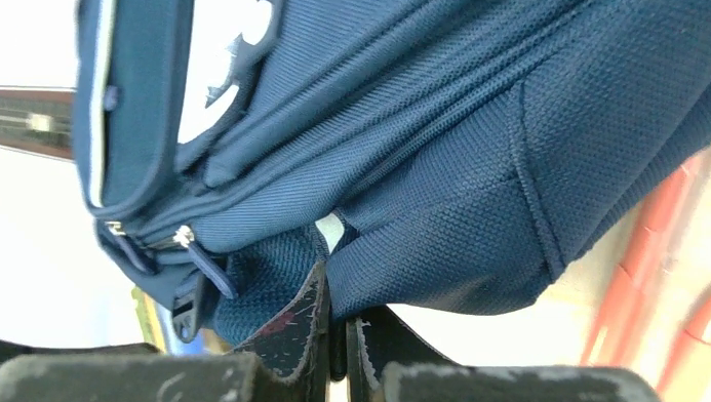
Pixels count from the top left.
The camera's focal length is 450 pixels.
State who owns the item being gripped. Can't tell from the photo
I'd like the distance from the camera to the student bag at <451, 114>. 4.3 in
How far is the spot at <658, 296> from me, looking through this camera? 5.7 in
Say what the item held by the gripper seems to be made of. Woven fabric, likely synthetic
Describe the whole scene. A dark gripper at the bottom of the view is pinching a navy blue fabric bag with zippers and straps. Behind it is a bright, pale surface, with orange-red strips on the right and a brown object at the left edge.
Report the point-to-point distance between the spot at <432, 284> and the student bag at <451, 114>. 1.6 in
